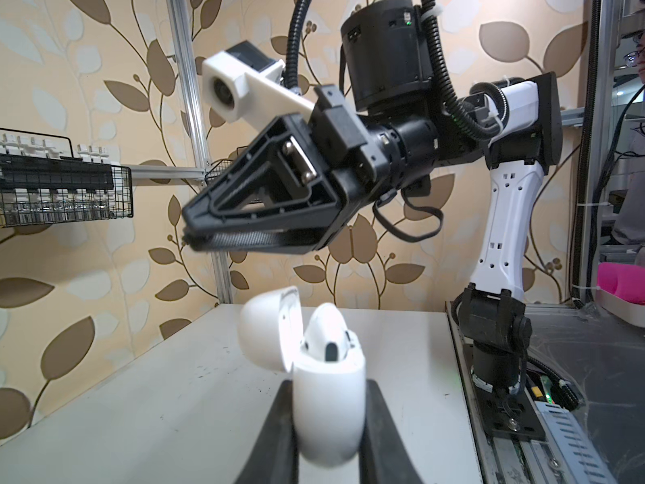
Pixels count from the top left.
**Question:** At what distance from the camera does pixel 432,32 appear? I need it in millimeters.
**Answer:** about 208 mm

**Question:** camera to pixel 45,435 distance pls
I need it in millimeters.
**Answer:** about 456 mm

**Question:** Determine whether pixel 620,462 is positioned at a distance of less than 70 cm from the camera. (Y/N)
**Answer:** Y

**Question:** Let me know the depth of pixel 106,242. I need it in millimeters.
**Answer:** about 632 mm

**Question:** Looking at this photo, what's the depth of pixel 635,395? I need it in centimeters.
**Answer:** about 37.3 cm

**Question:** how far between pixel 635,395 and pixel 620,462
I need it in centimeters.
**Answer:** about 14.0 cm

